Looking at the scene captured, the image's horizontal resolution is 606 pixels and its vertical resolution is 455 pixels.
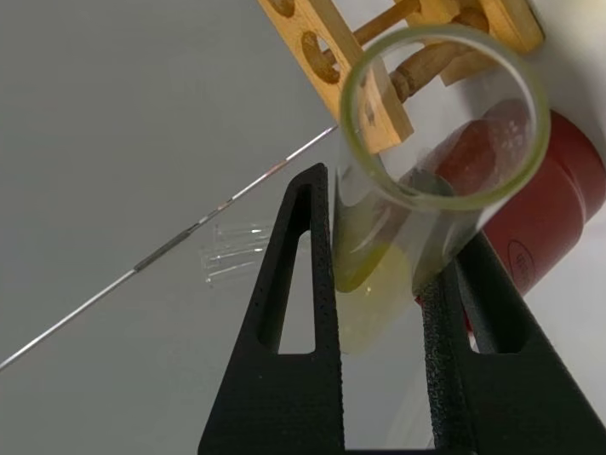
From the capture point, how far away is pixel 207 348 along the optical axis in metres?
0.408

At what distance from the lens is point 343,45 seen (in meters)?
0.195

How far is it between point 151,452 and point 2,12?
315mm

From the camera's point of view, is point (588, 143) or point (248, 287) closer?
point (588, 143)

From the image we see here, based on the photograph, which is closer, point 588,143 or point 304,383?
point 304,383

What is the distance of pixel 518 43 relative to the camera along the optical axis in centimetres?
22.4

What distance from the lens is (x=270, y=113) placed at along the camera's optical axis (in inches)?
16.31

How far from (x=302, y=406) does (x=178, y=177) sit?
33.7 cm

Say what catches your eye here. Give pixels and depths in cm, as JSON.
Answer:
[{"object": "dark red cup", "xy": [551, 209], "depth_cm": 23.0}]

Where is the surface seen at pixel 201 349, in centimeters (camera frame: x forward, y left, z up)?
(40.7, 7.3, -8.8)

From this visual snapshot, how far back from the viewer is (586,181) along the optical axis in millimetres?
237

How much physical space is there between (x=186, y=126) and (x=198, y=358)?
168mm

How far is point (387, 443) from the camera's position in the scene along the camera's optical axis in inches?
18.05

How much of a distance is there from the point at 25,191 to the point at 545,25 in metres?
0.325

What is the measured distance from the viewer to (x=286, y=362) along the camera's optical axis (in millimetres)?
83

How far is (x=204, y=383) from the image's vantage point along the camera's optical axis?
40.9 cm

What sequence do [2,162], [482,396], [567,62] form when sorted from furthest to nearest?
[2,162]
[567,62]
[482,396]

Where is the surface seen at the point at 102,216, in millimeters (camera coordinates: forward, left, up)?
(382, 137, 8)
